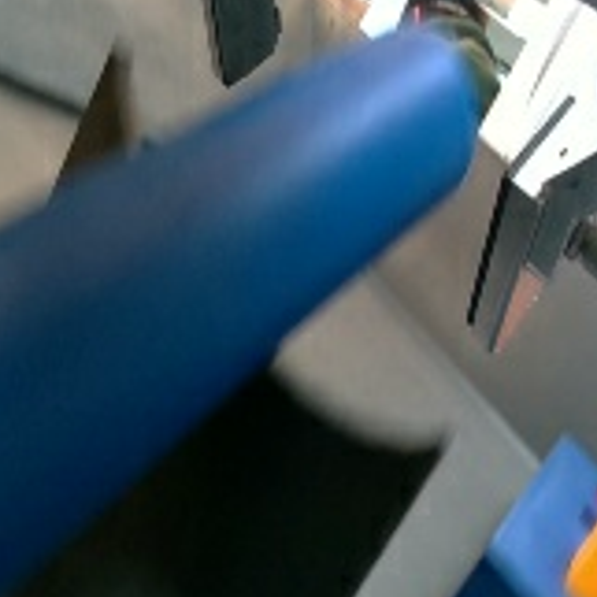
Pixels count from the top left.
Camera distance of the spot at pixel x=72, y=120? 33.9 centimeters.
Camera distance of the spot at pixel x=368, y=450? 11.9 centimeters.
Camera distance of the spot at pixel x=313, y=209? 11.1 centimeters.
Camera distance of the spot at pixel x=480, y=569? 16.7 centimeters.
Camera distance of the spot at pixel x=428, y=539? 26.9 centimeters.
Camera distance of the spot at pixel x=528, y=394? 50.1 centimeters.
